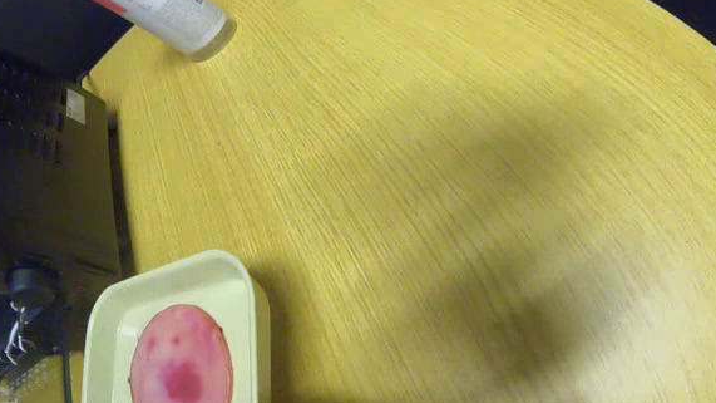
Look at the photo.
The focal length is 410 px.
the nearby table at column 507, row 204 depth from viewpoint: 18.4 centimetres
the spot at pixel column 345, row 33 distance from viewpoint: 27.0 centimetres
the spot at pixel column 373, row 175 distance from the nearby table at column 507, row 204: 7.3 centimetres
distance from camera to the spot at pixel column 53, row 296: 20.3 centimetres
the spot at pixel column 403, row 392 vs the spot at pixel column 345, row 0 nearer: the spot at pixel column 403, row 392
the spot at pixel column 114, row 91 observed depth: 40.9 centimetres
direct distance the spot at pixel column 345, row 33–the spot at pixel column 114, row 91: 30.7 centimetres
